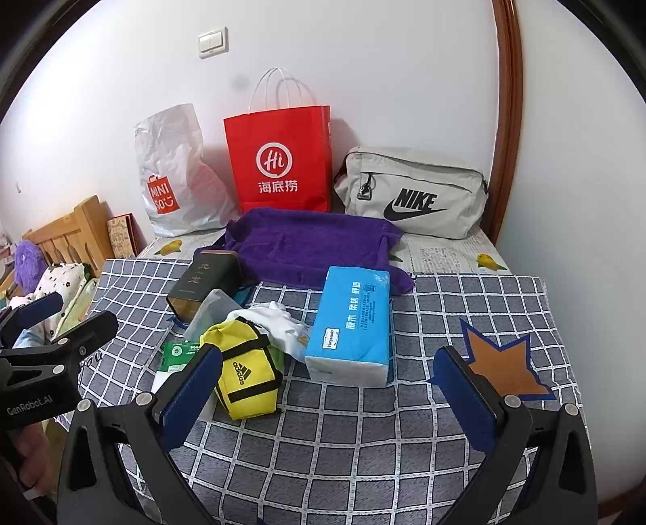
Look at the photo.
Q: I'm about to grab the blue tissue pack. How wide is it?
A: 84 millimetres
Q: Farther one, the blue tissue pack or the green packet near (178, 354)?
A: the green packet
